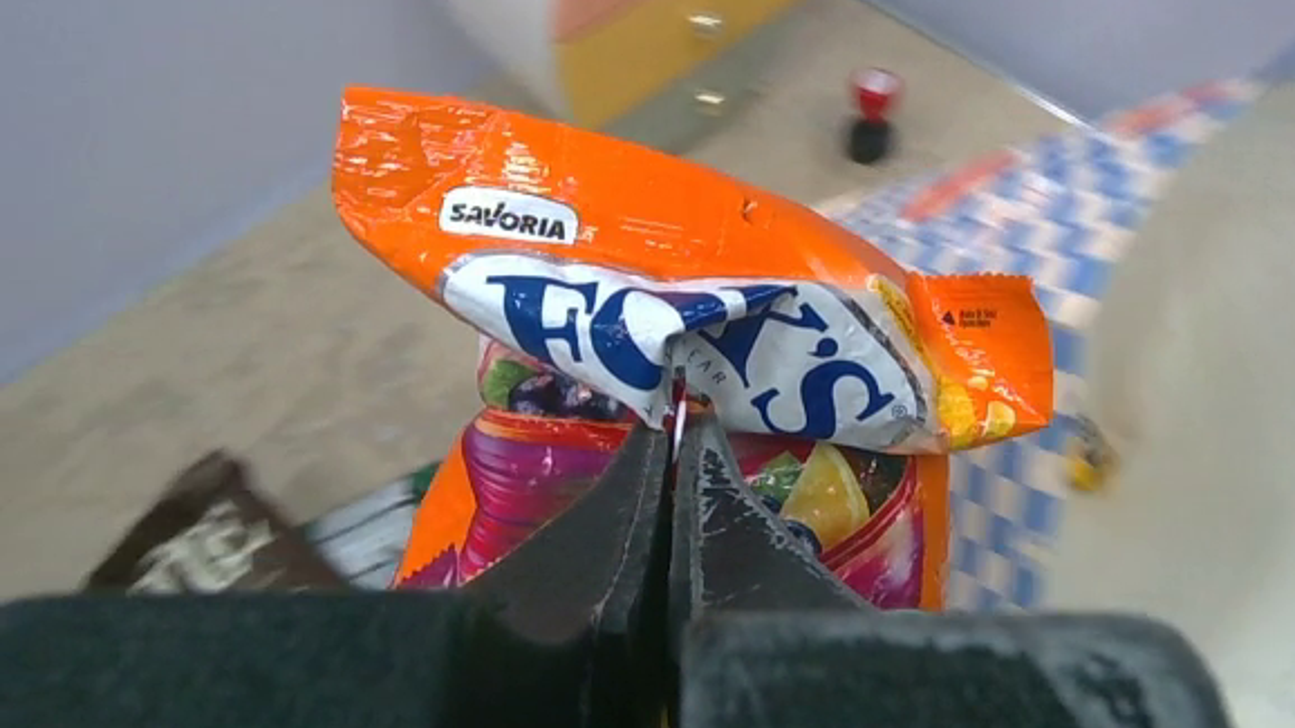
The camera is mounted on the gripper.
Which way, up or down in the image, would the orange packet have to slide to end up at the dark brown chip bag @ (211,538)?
down
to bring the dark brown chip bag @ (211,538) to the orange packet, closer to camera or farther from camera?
closer
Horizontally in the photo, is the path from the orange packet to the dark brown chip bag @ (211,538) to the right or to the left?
left
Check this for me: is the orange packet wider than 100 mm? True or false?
False
